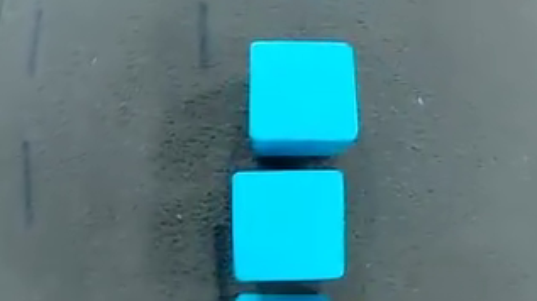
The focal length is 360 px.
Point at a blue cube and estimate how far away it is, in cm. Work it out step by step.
Location: (302, 82)
Endpoints: (249, 98), (356, 98)
Apparent span = 356 - 249 = 107 px
True span: about 3.0 cm
Distance = focal length * true span / apparent span = 360 * 3.0 / 107 = 10.1 cm
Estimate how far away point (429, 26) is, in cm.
12.8
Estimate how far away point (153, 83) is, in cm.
12.7
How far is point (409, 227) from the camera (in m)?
0.124
